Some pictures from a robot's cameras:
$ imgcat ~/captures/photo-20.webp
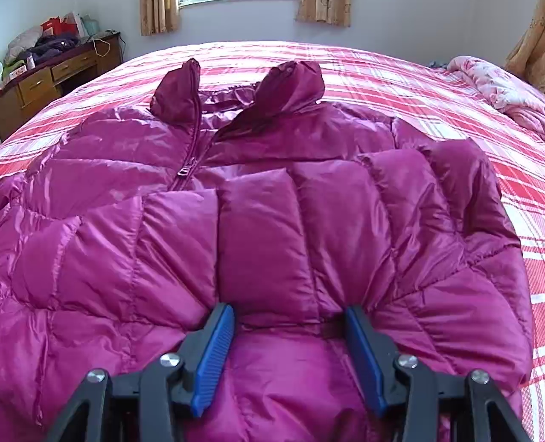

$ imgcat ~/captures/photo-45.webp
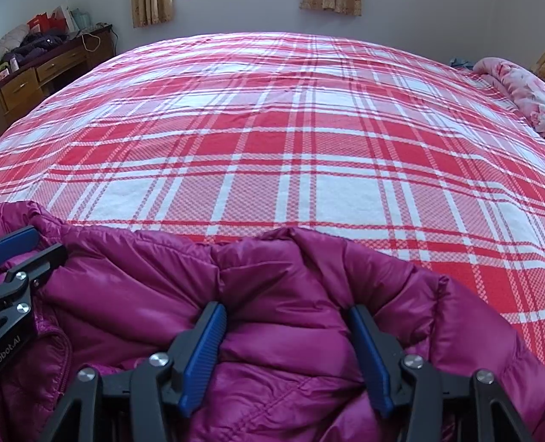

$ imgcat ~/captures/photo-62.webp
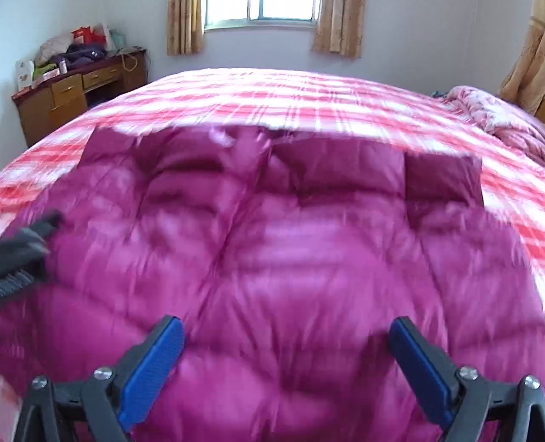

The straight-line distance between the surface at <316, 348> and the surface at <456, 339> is 8 centimetres.
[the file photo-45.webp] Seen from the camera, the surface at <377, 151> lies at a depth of 19 centimetres.
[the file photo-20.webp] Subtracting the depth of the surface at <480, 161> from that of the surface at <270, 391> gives -5 centimetres.
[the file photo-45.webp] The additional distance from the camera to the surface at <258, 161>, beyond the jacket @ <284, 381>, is 9 centimetres.
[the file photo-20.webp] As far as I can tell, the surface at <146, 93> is 38 centimetres from the camera.
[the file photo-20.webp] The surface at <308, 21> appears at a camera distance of 147 centimetres.
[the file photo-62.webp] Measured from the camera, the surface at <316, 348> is 11 centimetres away.
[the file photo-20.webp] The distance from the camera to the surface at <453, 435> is 4 centimetres.
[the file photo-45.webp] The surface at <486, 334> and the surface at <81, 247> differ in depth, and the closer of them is the surface at <486, 334>.
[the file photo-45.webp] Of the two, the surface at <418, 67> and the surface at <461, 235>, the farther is the surface at <418, 67>.
